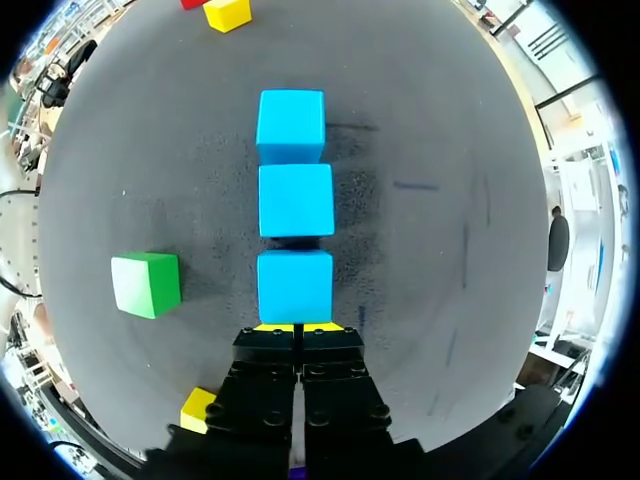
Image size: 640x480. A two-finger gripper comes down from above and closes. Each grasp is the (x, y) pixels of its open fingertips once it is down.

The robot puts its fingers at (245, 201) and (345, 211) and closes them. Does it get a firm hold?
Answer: Yes

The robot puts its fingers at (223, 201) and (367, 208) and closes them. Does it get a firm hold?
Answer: Yes

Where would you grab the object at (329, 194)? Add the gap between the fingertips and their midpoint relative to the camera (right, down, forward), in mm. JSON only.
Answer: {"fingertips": [[244, 207], [346, 207]], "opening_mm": 52, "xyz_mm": [-5, -13, 105]}

